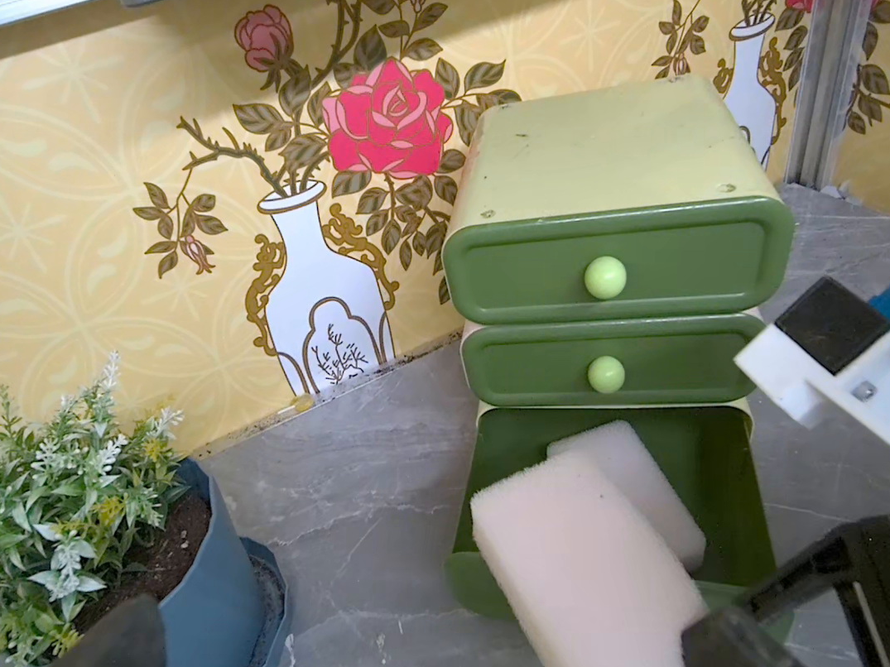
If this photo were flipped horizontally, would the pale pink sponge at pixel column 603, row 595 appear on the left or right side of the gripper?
left

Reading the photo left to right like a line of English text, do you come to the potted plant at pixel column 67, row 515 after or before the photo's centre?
before

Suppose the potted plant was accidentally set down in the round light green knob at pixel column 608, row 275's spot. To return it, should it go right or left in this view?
left

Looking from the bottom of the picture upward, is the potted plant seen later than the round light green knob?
no

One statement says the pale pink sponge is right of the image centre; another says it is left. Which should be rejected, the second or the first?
the second

